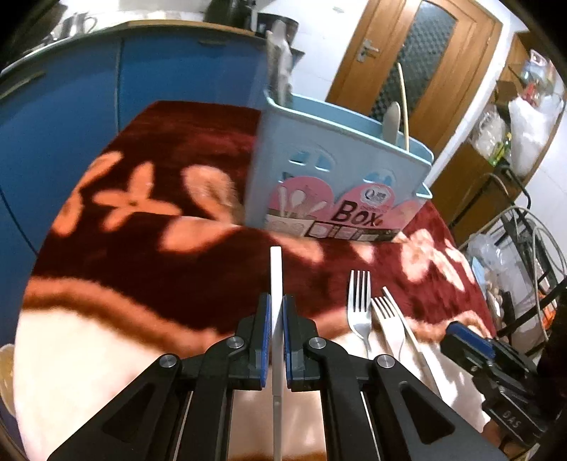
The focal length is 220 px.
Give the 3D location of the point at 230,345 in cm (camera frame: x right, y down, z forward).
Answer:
(-1.9, 4.0, 7.8)

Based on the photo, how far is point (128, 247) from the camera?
14.0cm

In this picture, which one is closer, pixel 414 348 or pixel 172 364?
pixel 172 364

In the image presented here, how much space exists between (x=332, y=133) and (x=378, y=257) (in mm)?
141

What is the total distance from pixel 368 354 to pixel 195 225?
0.171 meters

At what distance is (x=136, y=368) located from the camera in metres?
0.095

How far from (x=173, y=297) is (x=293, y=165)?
12.2cm

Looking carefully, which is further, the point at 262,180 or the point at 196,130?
the point at 196,130

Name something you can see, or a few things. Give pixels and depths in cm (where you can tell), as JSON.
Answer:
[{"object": "light blue utensil box", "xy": [333, 170], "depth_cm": 15.0}, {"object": "white chopstick", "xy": [275, 273], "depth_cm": 12.6}, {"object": "white plastic fork", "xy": [388, 323], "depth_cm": 15.5}, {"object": "wire rack", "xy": [532, 255]}, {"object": "metal fork", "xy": [358, 305], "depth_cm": 16.6}]

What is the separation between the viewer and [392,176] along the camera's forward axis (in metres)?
0.156

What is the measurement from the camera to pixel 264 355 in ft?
0.249

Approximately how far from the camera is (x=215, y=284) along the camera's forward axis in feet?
0.478

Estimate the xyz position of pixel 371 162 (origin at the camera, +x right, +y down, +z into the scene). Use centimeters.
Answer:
(6.9, -6.0, 14.5)

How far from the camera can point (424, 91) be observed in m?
0.901

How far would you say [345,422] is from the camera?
42 mm

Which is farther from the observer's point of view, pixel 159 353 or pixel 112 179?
pixel 112 179

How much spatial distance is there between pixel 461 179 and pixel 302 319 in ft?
4.173

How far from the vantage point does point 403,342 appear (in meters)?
0.154
